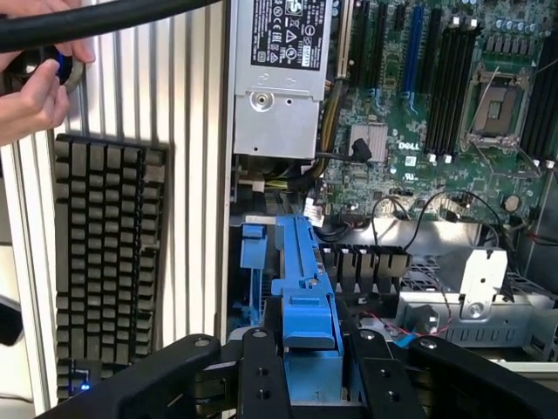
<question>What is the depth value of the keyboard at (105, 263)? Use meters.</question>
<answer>0.422 m</answer>
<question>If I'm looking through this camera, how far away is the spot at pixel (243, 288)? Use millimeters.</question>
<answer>344 mm</answer>
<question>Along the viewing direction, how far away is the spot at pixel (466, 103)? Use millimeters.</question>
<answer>413 mm</answer>
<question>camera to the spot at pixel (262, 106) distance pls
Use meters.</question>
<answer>0.256 m</answer>
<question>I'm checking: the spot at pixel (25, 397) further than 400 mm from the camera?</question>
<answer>yes</answer>
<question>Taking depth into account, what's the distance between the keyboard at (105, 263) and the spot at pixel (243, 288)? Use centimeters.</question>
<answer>19.5 cm</answer>
